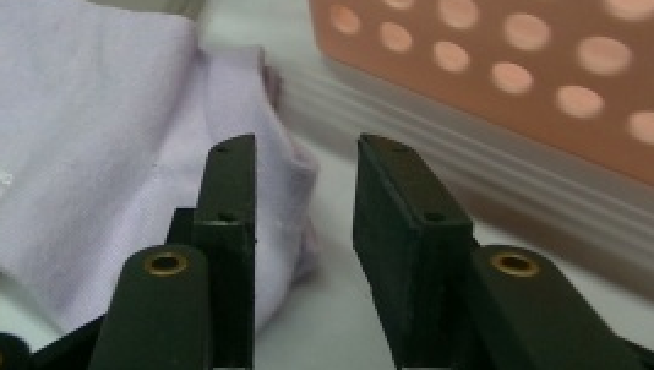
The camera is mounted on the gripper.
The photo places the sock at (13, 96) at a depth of 148 mm.
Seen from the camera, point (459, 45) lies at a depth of 129 mm.
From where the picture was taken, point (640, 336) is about 122 mm away.
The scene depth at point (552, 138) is 139 mm.
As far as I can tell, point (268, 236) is 121 mm from the camera.
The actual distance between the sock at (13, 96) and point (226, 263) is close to 121 mm.
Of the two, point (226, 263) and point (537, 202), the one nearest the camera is point (226, 263).
